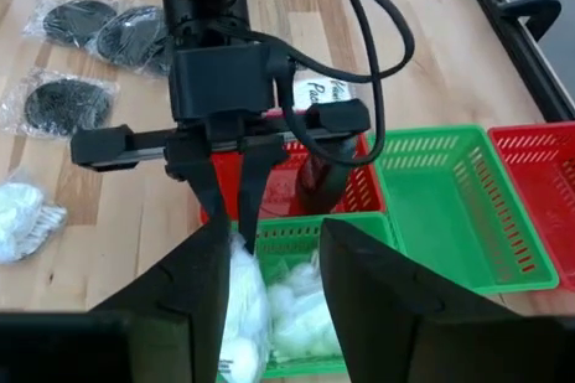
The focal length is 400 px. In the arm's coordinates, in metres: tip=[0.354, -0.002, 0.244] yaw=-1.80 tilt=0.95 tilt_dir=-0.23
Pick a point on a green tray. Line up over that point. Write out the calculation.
Green tray: pixel (461, 223)
Going straight down, the gripper lands at: (248, 359)
Error right in the image ~ 0.205 m
Error up in the image ~ 0.119 m
Image right, in the arm's axes = (cos(yaw), sin(yaw)) = (cos(-1.80), sin(-1.80)) = (-0.227, -0.974)
Image up, in the arm's axes = (-sin(yaw), cos(yaw)) = (0.974, -0.227)
Move = error right * image right + error up * image up = 0.205 * (-0.227, -0.974) + 0.119 * (0.974, -0.227) = (0.069, -0.227) m
Goal = tip + move = (0.354, -0.002) + (0.069, -0.227) = (0.423, -0.229) m
Distance to move = sqrt(0.069**2 + (-0.227)**2) = 0.237 m
Already lined up (within 0.02 m)? 0.237 >= 0.02, so no
